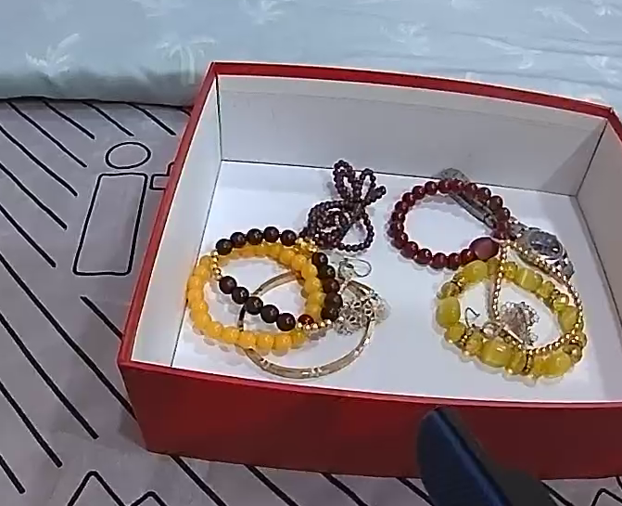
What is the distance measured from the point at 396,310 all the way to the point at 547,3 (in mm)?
374

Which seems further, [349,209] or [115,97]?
[115,97]

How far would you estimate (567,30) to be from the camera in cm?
42.8

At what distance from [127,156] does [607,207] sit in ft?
0.924

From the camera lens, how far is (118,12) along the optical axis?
1.231 ft

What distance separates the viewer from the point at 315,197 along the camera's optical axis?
30.9 cm

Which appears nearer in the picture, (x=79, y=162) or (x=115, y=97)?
(x=79, y=162)

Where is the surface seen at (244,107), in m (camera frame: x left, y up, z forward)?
(0.034, 0.078, 0.299)

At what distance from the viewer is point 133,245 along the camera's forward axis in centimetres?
27.5

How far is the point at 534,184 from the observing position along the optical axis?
0.327 m

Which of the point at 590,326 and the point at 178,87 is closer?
the point at 590,326

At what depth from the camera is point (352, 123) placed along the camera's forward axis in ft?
0.993

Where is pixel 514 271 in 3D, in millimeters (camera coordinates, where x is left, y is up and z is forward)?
(-104, -9, 277)

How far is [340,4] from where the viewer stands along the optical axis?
0.405m

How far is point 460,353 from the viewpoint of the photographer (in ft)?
0.814

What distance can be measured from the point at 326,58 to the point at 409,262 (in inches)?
5.67

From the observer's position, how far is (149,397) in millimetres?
169

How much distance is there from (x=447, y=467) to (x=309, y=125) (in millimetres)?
236

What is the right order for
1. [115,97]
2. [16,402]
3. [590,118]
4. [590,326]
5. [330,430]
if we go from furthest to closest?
[115,97]
[590,118]
[590,326]
[16,402]
[330,430]

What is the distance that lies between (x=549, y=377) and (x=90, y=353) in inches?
8.13

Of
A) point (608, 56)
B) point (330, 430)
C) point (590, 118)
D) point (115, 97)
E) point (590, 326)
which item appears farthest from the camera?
point (608, 56)

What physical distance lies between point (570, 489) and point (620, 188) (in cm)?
16.1

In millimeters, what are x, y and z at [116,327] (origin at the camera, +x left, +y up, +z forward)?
(86, -33, 241)
